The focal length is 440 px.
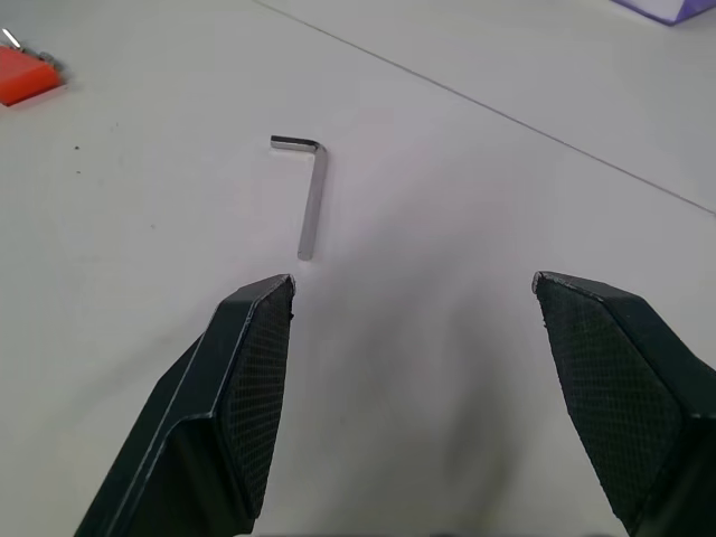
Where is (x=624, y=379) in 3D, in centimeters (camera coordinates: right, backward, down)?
(4.2, -6.8, 1.8)

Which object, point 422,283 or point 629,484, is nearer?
point 629,484

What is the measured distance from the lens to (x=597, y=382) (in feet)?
0.250

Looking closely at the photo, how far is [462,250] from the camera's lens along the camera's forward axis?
0.176 m

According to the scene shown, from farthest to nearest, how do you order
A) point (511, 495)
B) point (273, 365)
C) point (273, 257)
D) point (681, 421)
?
1. point (273, 257)
2. point (511, 495)
3. point (273, 365)
4. point (681, 421)

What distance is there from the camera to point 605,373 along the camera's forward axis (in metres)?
0.074

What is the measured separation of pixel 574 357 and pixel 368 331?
0.075m

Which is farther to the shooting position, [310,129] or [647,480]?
[310,129]

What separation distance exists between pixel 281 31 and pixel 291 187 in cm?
14.1

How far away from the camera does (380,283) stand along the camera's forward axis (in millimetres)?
164

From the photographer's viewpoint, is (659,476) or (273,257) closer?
(659,476)

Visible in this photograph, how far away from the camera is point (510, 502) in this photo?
0.119m

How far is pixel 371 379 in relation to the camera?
0.453 feet

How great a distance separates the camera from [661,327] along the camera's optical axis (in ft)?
0.226

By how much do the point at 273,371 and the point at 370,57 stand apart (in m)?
0.236

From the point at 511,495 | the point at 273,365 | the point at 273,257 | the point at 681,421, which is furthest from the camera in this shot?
the point at 273,257

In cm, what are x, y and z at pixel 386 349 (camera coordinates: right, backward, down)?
(1.1, -14.6, 2.7)

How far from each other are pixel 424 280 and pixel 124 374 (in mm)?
106

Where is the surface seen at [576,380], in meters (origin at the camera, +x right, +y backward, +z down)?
(0.042, -0.084, 0.022)

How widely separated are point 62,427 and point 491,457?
0.407ft

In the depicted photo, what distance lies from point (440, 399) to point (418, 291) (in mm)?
41

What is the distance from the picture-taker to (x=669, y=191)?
21.7 centimetres

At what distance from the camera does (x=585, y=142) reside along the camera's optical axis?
234 millimetres
